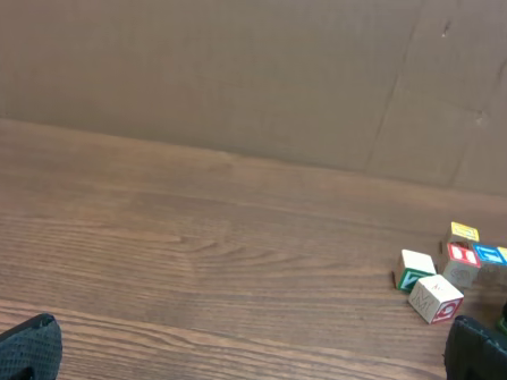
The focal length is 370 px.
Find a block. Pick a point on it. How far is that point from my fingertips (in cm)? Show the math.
Where the fingertips would meet: at (243, 335), depth ≈ 9.5 cm
Block: at (436, 296), depth ≈ 32.9 cm
Forward = object depth - fingertip depth = 32.9 - 9.5 = 23.4 cm
Right of the fingertips ≈ 17.1 cm
Down from the fingertips ≈ 4.8 cm
Straight-line distance = sqrt(forward^2 + right^2 + down^2) = sqrt(23.4^2 + 17.1^2 + 4.8^2) = 29.4 cm
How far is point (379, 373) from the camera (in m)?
0.29
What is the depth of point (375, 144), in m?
0.59
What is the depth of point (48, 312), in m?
0.29
